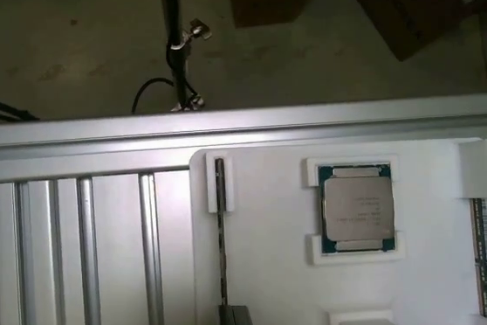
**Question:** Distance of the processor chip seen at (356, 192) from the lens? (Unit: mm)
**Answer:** 203 millimeters

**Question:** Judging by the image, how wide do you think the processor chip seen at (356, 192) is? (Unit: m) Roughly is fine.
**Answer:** 0.04 meters

